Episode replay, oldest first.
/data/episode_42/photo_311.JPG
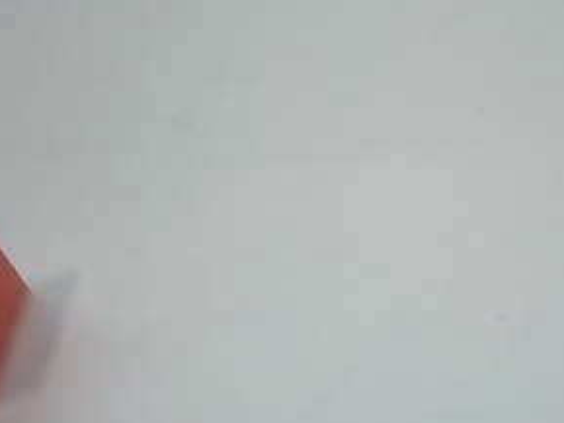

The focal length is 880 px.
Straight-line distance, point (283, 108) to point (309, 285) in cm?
Estimated: 10.7 cm.
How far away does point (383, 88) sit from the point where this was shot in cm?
Around 35.9 cm.
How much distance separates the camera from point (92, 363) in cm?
Roughly 29.5 cm.
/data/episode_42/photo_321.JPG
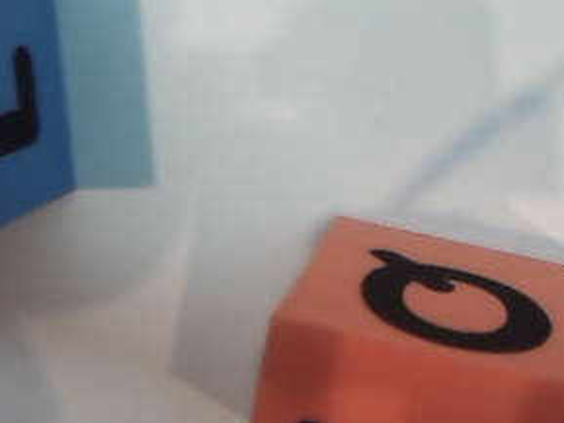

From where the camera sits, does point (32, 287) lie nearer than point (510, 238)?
No.
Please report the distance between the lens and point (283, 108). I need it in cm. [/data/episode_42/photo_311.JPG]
Its depth is about 37.1 cm.
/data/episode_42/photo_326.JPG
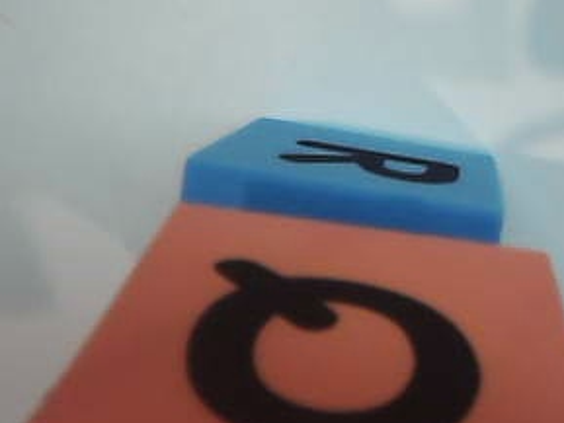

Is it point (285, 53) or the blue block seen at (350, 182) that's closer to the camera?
The blue block seen at (350, 182).
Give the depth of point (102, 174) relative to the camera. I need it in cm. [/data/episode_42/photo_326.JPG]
The depth is 19.5 cm.
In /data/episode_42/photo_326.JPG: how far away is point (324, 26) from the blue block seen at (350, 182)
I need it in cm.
My estimate is 5.2 cm.
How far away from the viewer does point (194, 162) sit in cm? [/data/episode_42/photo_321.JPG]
The depth is 17.2 cm.
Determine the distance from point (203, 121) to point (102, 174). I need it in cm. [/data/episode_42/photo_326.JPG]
Approximately 2.5 cm.
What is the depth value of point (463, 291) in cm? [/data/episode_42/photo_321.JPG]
I'd estimate 13.9 cm.
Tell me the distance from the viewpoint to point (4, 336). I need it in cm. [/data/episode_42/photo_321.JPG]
Roughly 19.2 cm.
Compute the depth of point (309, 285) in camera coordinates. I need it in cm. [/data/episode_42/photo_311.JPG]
28.8 cm.
